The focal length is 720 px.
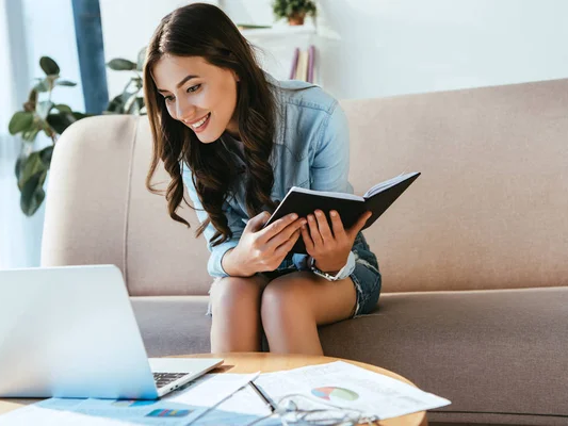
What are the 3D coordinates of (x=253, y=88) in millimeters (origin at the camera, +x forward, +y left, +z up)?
(1535, 66, 265)

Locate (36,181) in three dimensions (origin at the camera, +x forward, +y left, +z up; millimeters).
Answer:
(2724, 938, 119)

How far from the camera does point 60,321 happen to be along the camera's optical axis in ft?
3.01

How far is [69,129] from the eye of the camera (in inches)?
91.2

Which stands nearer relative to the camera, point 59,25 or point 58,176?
point 58,176

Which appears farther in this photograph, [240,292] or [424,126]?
[424,126]

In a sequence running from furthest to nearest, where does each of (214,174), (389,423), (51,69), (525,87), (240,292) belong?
1. (51,69)
2. (525,87)
3. (214,174)
4. (240,292)
5. (389,423)

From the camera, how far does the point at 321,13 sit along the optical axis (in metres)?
3.51

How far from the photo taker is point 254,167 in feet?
5.14

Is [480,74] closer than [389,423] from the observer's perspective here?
No

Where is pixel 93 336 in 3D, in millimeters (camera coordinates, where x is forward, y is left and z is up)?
(910, 242, -156)

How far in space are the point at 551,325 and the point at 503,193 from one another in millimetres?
589

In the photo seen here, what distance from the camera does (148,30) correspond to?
3422 millimetres

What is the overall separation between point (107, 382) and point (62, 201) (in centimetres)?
137

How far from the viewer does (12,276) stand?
903mm

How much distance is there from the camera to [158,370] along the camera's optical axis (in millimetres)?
1065

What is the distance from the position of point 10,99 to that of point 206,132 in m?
1.68

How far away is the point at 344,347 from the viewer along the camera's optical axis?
144 cm

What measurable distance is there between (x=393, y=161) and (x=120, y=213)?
823mm

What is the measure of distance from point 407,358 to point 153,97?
747 mm

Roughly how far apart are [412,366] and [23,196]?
183 centimetres

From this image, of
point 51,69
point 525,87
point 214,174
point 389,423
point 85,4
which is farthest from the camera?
point 85,4

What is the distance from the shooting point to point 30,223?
3.00m
